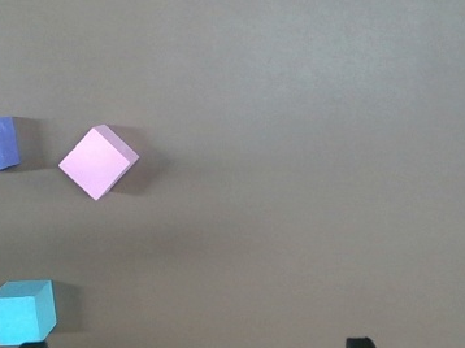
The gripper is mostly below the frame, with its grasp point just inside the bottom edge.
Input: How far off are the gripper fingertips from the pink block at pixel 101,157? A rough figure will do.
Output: 17 in.
